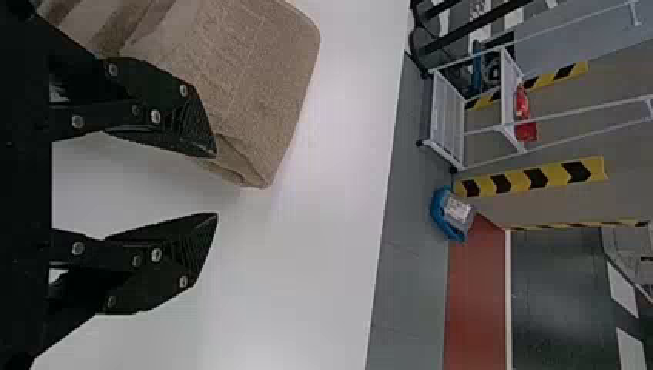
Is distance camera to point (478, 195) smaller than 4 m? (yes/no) Yes
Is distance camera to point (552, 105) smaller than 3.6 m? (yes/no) Yes
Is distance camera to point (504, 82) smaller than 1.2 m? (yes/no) No
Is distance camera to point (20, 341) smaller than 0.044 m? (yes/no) No
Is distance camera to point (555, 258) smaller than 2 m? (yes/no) No
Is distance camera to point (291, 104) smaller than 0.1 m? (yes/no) No
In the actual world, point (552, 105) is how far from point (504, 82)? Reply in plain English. The Euclidean distance from point (552, 105) to point (504, 82) measures 0.40 m.
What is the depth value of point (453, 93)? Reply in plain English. Relative to the camera, point (453, 93) sits at a depth of 2.27 m.
